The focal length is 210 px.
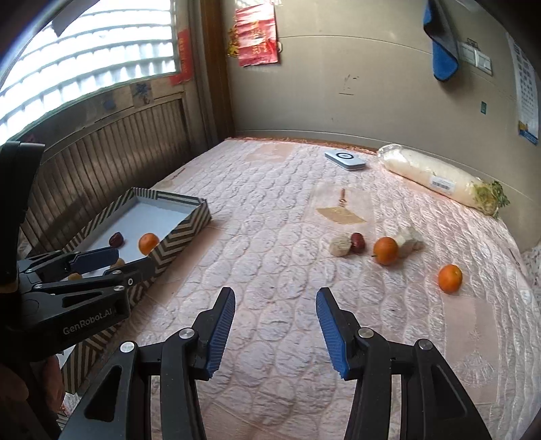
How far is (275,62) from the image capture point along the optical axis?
1.786 feet

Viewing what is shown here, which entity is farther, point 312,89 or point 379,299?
point 312,89

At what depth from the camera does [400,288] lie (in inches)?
7.63

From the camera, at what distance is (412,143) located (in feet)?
1.869

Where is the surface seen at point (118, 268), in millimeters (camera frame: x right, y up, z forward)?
(-110, -20, 120)

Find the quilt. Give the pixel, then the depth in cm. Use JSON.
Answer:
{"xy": [270, 216], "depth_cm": 29.8}

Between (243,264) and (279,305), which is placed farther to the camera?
(243,264)

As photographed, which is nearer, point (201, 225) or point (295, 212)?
point (201, 225)

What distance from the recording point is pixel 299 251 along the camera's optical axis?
0.246 metres

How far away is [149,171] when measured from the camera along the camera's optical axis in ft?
1.728

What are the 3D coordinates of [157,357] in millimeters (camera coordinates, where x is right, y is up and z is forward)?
(-44, -44, 62)

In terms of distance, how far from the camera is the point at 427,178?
323 mm

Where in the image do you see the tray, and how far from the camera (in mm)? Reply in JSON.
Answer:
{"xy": [182, 230], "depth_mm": 250}

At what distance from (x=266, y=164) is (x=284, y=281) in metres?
0.319

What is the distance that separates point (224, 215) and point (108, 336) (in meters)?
0.237

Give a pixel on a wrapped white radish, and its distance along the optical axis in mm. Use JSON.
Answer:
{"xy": [439, 178], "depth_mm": 303}

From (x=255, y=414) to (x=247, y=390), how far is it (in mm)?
22

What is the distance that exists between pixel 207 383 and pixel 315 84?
82.8 centimetres

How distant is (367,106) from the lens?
55.9 cm

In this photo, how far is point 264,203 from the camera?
0.327 m

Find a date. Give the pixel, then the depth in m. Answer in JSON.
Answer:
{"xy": [357, 242], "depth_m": 0.233}
